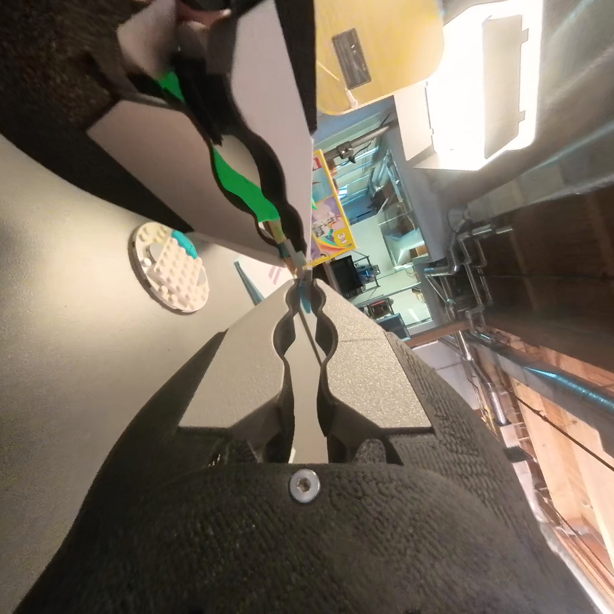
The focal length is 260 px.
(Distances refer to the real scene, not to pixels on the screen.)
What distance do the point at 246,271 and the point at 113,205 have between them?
15.3 cm

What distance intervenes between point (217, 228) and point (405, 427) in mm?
96

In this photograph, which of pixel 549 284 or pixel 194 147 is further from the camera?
pixel 549 284

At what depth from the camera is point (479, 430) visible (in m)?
0.06

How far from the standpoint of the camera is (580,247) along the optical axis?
2.77 m

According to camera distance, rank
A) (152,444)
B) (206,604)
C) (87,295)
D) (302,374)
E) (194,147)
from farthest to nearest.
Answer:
(302,374) → (87,295) → (194,147) → (152,444) → (206,604)

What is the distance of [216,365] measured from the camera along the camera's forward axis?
0.08 metres

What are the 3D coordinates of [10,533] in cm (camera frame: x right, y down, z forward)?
(-8.1, 6.2, 7.0)

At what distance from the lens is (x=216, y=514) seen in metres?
0.05

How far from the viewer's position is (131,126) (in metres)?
0.07

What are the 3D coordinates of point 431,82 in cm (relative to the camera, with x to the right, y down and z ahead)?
(27.8, -50.1, 57.4)

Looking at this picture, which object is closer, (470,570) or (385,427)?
(470,570)

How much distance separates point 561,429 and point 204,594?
18.158 ft

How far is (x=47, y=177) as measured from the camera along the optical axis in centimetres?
11.6

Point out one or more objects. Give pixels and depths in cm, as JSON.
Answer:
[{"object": "white round plate", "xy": [172, 269], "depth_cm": 16.4}]

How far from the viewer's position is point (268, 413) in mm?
69

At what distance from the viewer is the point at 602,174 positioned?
1.92 meters

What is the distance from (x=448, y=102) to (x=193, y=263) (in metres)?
0.62
